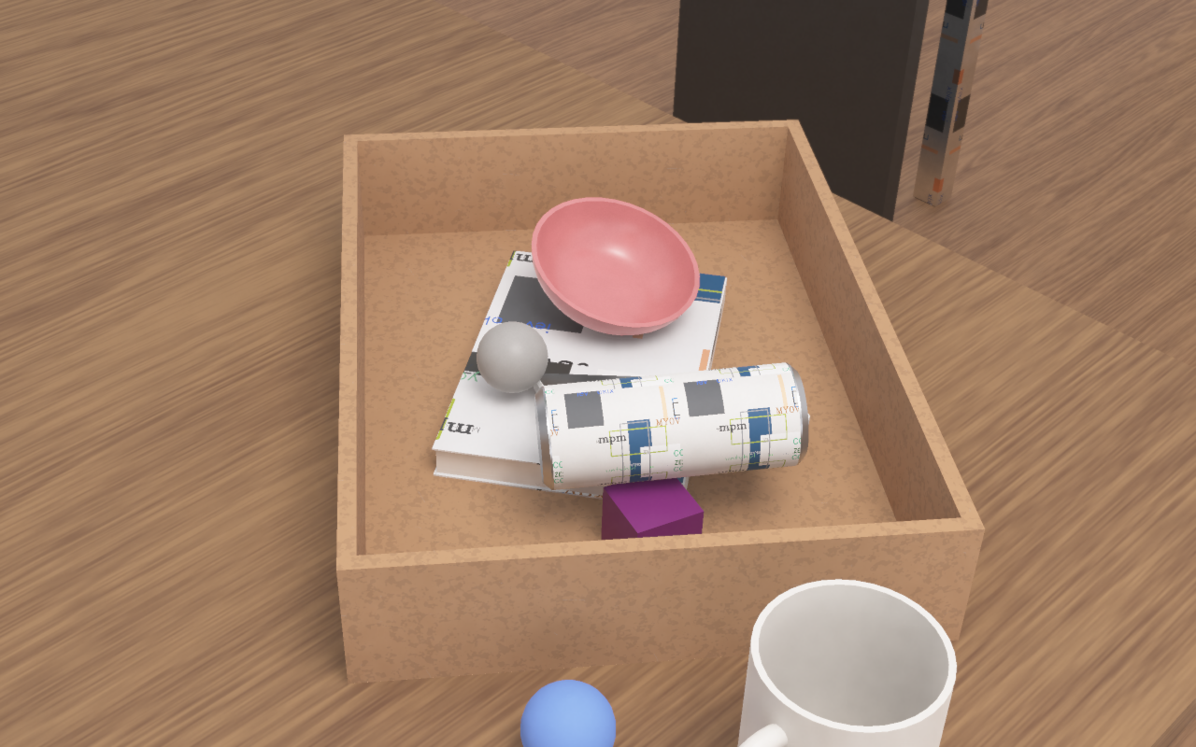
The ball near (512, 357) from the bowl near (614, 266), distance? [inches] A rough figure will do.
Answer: 6 inches
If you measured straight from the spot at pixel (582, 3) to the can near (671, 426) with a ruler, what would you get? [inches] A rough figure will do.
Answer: 90 inches
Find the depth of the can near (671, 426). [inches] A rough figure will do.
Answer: 31 inches
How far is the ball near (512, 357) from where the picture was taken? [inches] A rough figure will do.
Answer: 34 inches
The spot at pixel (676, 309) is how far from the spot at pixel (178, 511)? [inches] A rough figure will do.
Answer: 12 inches
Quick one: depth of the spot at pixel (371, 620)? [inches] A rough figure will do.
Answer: 29 inches
